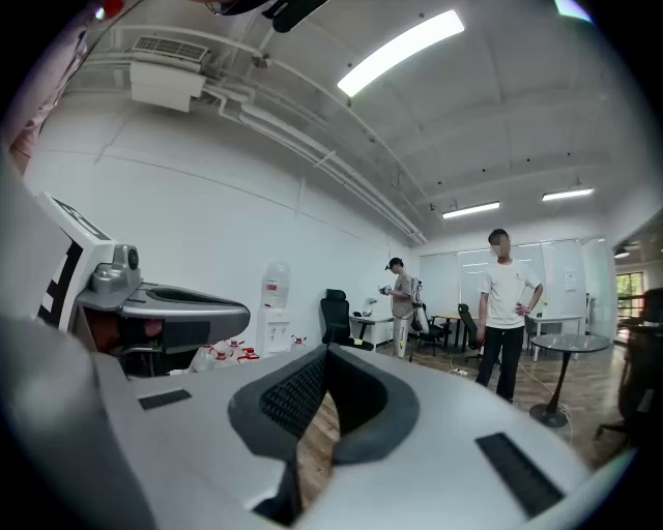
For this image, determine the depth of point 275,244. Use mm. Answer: 1760 millimetres
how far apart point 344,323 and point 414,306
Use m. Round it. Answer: 1.01 metres
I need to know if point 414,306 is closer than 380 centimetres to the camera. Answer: Yep
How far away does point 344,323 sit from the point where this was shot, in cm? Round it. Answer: 216 centimetres
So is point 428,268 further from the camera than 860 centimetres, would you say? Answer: Nope
